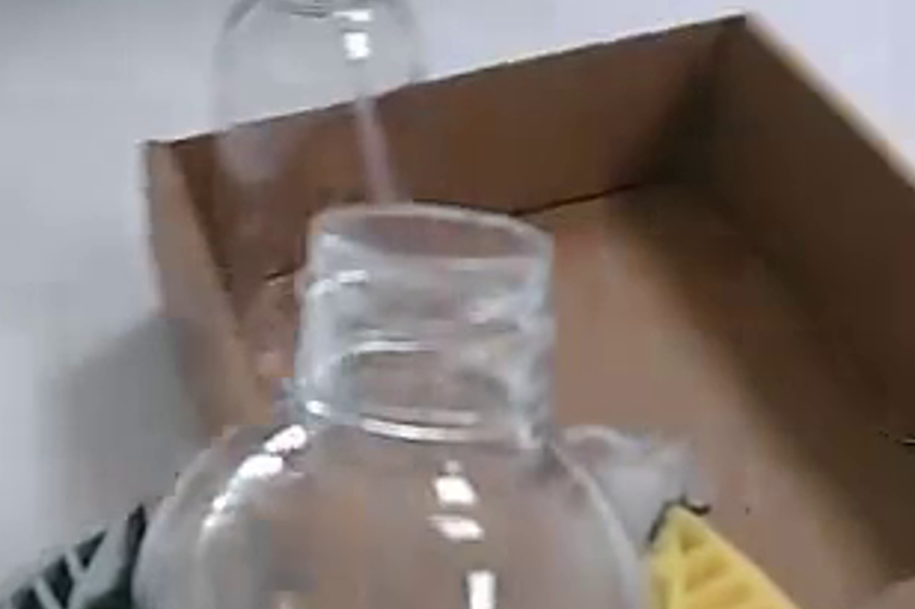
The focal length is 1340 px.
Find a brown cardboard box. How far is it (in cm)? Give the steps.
Position in the image: (913, 447)
Edges: (660, 429), (914, 175)
Span in pixels = sqrt((914 - 660)^2 + (429 - 175)^2) = 359 px
Physical span: about 8.8 cm
Depth = focal length * physical span / span in pixels = 1340 * 8.8 / 359 = 32.8 cm
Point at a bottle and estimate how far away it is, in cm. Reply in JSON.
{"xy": [384, 595], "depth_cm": 10.8}
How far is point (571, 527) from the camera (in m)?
0.114
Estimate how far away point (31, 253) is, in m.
0.399
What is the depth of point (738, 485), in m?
0.337
